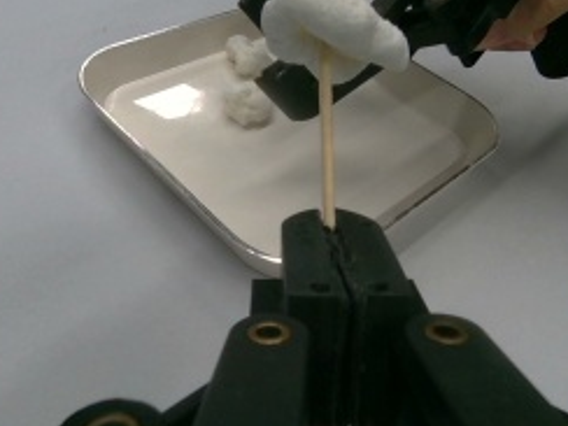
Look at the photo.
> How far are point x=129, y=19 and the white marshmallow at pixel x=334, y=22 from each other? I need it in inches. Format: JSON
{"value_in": 8.4}
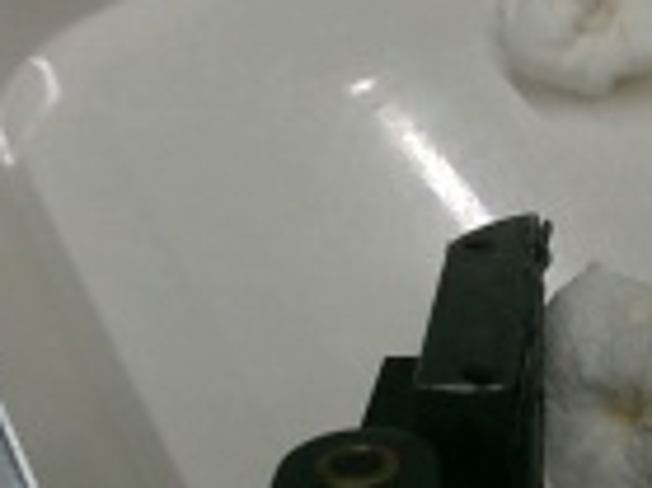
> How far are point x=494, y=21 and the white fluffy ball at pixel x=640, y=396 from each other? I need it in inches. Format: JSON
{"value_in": 3.6}
